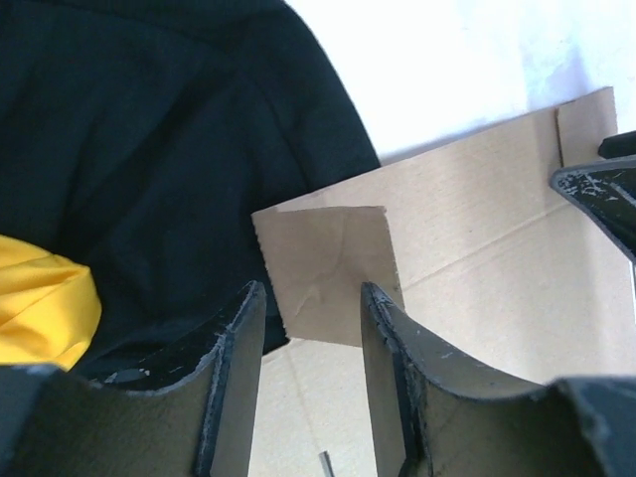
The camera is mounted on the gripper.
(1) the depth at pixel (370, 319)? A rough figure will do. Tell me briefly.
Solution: Roughly 5 inches from the viewpoint.
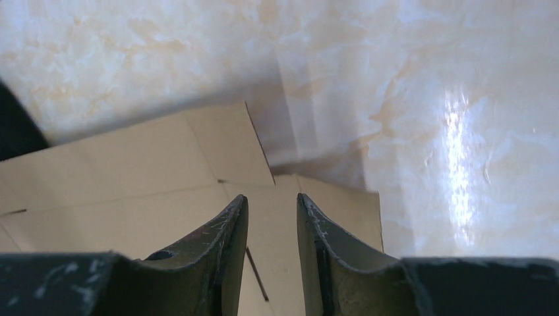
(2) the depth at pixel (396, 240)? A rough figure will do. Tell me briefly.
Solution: Roughly 8 inches from the viewpoint.
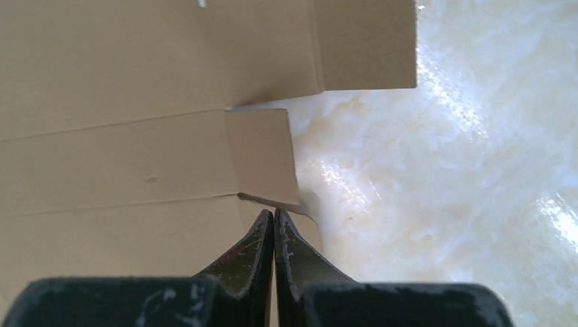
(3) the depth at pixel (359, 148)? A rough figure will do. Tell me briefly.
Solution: Roughly 8 inches from the viewpoint.
